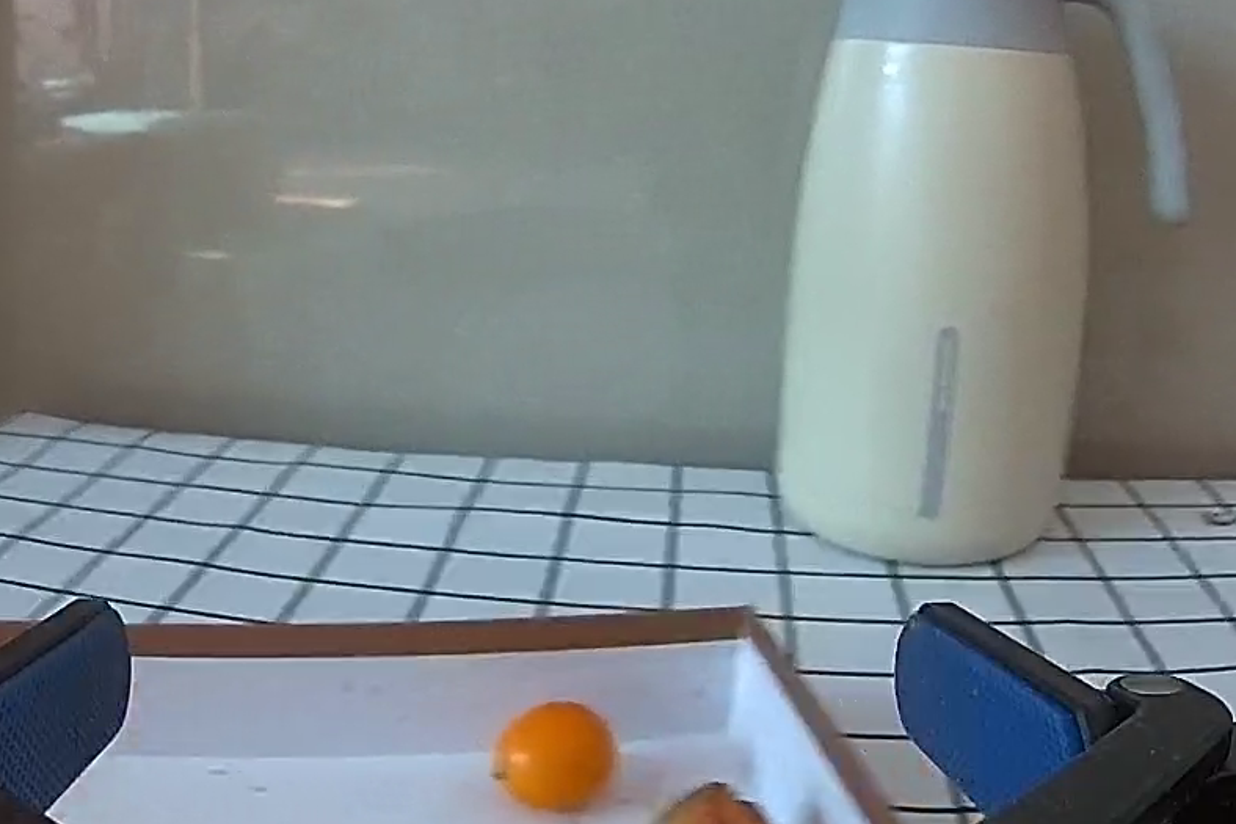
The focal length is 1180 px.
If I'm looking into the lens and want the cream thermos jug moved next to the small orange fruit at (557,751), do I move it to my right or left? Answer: right
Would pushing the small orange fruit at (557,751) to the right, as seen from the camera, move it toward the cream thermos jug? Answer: yes
